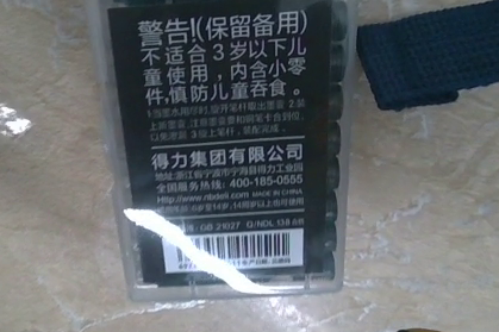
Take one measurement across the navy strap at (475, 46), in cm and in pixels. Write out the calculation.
Actual size ≈ 1.8 cm
Opposite edges: (467, 6), (484, 86)
Size in pixels = √((484 − 467)² + (86 − 6)²) = 82 px
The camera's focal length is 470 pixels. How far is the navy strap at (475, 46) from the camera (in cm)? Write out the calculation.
Depth = focal length × actual size ÷ size in pixels = 470 × 1.8 ÷ 82 = 10.3 cm
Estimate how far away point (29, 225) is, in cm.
12.4
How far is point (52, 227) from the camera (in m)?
0.12
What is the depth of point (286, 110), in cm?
10.4
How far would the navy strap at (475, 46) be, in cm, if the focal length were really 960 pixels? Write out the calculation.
Depth = focal length × actual size ÷ size in pixels = 960 × 1.8 ÷ 82 = 21.1 cm
